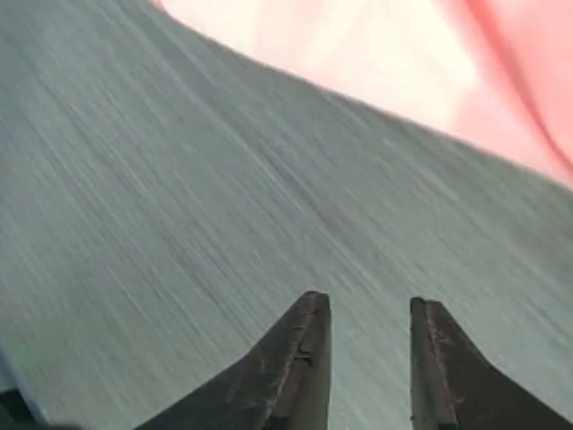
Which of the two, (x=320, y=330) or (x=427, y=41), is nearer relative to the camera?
(x=320, y=330)

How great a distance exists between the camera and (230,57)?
27.2cm

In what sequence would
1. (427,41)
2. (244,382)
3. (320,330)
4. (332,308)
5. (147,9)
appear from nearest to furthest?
(244,382)
(320,330)
(427,41)
(332,308)
(147,9)

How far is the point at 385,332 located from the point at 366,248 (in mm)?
26

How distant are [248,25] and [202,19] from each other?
0.021 metres

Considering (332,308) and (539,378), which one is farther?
(332,308)

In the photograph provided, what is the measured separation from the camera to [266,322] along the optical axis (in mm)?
278

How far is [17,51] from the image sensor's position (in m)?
0.397

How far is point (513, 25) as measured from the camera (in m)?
0.165

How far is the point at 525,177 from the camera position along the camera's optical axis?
7.48 inches

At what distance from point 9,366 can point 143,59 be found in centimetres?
23.0

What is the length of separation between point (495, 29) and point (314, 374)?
93 mm

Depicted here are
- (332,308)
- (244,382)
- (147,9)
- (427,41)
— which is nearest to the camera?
(244,382)

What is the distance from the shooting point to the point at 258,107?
26.5 cm

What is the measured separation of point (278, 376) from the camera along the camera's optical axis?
0.332 feet

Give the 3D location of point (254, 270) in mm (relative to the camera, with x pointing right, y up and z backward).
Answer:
(-11, -19, -279)

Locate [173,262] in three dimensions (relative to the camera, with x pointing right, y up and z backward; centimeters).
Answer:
(-4.3, -1.9, -31.7)

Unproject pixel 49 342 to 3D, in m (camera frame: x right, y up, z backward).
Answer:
(-0.119, -0.065, -0.415)

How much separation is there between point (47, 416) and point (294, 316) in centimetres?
33.8

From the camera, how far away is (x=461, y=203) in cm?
20.6

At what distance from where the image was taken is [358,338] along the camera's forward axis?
0.243m

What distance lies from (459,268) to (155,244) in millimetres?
152
